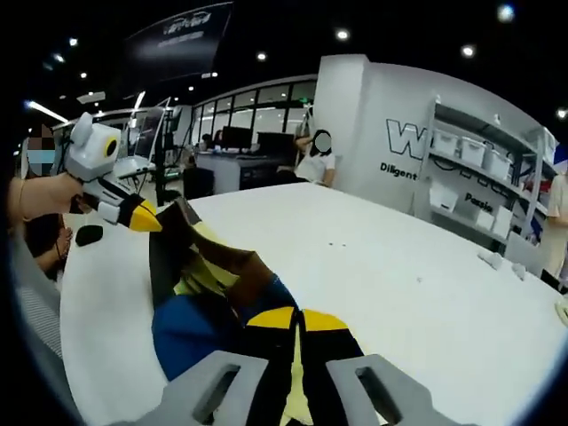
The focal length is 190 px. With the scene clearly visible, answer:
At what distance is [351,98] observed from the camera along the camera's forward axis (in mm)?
2006

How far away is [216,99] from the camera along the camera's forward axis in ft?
14.599

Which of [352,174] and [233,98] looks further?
[233,98]

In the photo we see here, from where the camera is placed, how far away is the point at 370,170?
2362 mm

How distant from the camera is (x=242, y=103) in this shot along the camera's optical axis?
3985mm

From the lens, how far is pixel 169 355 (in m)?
0.115

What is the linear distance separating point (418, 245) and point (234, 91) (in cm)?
524.4

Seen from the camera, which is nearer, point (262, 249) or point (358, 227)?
point (262, 249)

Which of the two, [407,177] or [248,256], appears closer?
[248,256]

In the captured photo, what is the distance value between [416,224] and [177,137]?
664.3cm

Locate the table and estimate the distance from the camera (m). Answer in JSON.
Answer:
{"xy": [399, 266], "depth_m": 0.376}

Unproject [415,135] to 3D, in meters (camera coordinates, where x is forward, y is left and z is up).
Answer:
(1.867, -1.576, 1.137)

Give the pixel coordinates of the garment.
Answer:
(204, 292)

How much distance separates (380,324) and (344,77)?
282.4 centimetres

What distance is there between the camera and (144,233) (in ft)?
1.124

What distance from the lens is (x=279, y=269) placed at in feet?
1.069

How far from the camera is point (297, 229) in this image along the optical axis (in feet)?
1.603

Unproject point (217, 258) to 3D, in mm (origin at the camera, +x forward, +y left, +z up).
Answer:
(148, 65, -30)

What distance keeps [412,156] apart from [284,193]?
2.091 m
